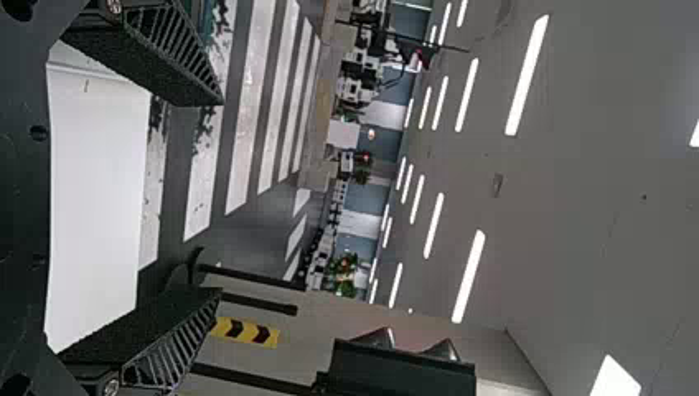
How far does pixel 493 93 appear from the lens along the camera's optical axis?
15.991 feet

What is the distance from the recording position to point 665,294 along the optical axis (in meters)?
1.736

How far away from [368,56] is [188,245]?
8.078 meters

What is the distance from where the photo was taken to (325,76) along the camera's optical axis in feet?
22.301

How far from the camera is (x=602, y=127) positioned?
96.78 inches

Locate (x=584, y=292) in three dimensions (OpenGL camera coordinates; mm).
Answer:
(1522, -627, -2299)

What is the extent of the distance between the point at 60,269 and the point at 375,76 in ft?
31.517

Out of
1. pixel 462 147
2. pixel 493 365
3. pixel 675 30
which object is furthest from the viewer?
pixel 462 147

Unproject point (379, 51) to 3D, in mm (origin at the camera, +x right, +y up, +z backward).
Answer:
(810, 3868, -9552)

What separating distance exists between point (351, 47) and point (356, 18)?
955 mm

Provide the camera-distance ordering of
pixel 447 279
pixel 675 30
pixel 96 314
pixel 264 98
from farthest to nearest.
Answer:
pixel 447 279 → pixel 264 98 → pixel 675 30 → pixel 96 314

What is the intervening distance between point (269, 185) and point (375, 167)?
1000.1 centimetres

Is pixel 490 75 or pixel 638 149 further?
pixel 490 75

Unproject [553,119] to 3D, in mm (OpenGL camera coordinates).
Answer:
(1799, 679, -3143)

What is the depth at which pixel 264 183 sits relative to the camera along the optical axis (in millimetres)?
4392

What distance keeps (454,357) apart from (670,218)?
4.282 ft

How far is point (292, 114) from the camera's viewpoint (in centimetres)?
506.6

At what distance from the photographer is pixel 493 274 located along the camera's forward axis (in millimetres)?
3682

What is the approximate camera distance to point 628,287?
1.957m

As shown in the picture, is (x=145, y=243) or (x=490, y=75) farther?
(x=490, y=75)

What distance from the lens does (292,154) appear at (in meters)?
5.663

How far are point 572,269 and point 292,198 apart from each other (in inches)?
190.09

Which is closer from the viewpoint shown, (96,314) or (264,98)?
(96,314)
